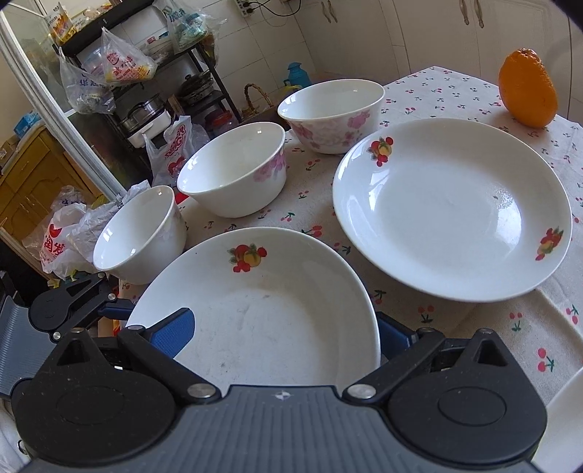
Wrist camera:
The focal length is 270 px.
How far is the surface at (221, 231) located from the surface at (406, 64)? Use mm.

Looks like 1240 millimeters.

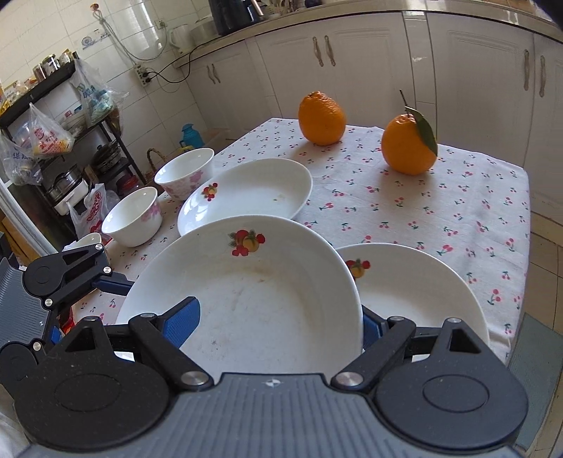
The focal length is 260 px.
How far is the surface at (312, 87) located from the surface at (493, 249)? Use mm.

Looks like 1128 millimeters.

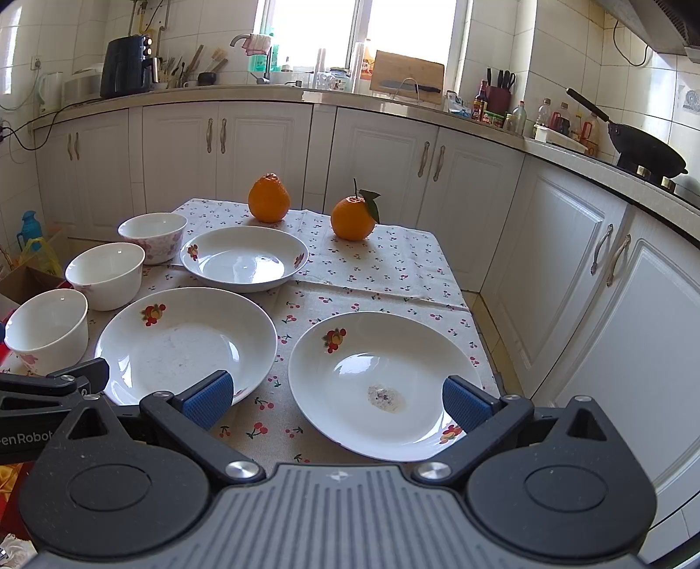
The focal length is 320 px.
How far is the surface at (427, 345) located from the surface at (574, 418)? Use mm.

Looks like 277 millimeters.

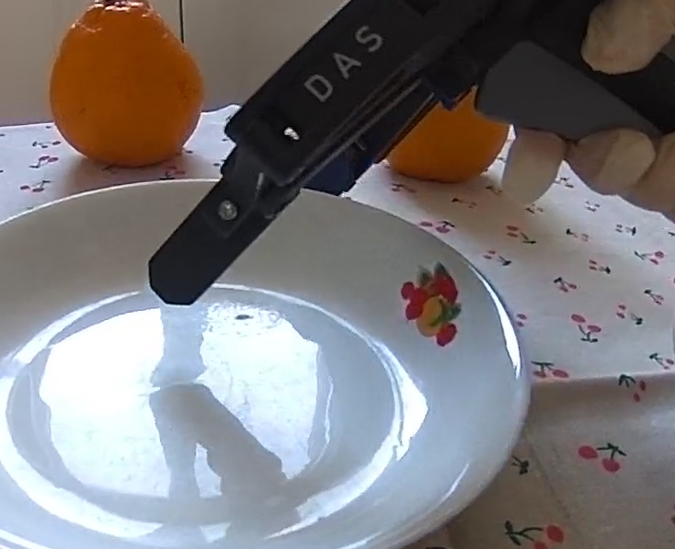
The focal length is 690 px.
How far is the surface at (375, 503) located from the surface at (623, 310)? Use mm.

Looks like 172 millimeters.

